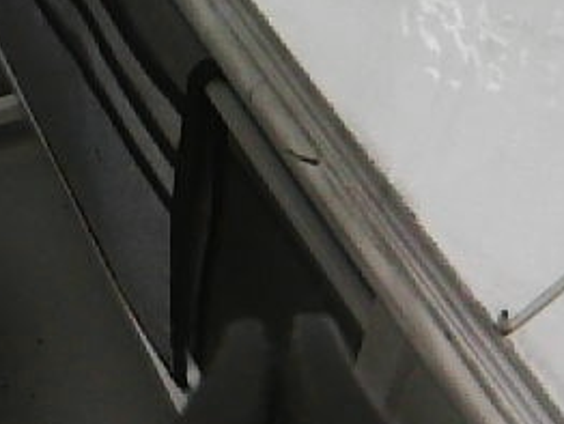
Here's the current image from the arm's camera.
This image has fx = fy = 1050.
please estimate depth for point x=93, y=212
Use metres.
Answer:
Its depth is about 0.722 metres.
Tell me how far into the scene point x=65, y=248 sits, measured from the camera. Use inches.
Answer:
Estimated at 50.4 inches.
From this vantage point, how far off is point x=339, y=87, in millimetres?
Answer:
The depth is 295 millimetres.
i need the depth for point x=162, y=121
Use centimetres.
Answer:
52.4 centimetres or so.
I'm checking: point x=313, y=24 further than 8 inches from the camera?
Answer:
yes
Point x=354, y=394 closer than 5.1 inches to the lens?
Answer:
yes
